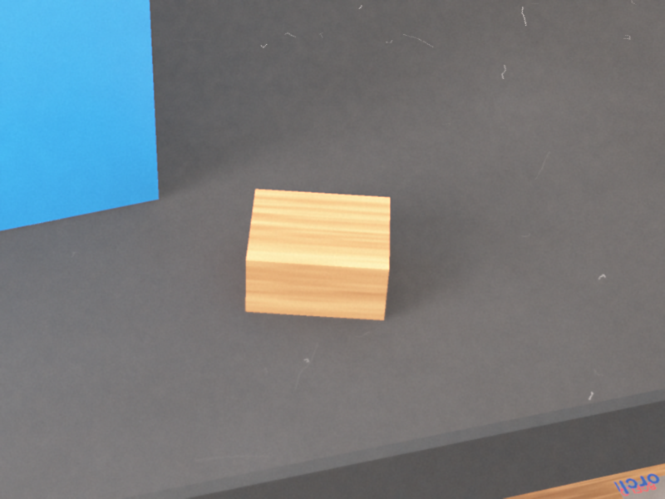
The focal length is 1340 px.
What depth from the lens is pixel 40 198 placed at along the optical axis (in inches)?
14.08

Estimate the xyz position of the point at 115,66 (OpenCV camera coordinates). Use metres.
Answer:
(-0.055, -0.046, 0.340)

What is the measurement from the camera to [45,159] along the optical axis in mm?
350

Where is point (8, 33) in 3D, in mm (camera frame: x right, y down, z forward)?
(-78, -52, 323)

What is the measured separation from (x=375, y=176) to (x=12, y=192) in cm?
10.2

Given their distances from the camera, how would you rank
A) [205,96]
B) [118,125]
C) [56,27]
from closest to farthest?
[56,27], [118,125], [205,96]

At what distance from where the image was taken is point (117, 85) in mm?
344

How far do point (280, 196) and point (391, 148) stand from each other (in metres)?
0.059

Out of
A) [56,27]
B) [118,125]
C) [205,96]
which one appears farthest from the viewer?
[205,96]

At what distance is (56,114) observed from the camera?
1.124 ft

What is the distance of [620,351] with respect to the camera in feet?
1.106

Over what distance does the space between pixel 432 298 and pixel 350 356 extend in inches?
1.21

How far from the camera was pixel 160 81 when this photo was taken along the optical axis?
417mm

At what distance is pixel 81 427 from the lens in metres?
0.310

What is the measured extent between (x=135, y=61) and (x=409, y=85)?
0.110 meters

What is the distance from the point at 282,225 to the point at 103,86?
5.8cm

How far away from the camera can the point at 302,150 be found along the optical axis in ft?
1.291

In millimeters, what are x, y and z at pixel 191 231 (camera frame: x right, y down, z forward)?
(-38, -5, 364)

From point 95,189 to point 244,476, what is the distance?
0.101 meters

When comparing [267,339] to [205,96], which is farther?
[205,96]

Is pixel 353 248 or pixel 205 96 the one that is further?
pixel 205 96

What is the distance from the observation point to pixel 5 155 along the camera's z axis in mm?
345
